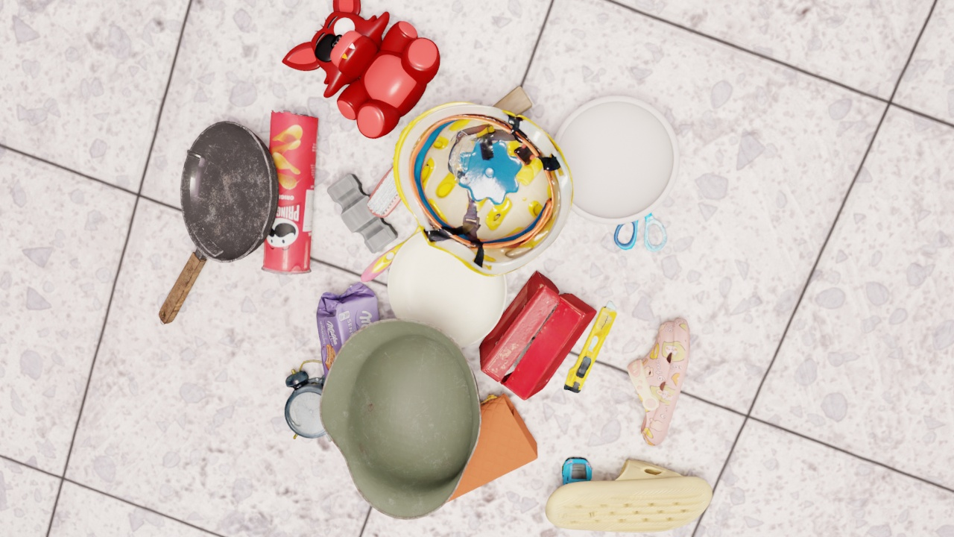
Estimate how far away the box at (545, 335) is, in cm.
99.0
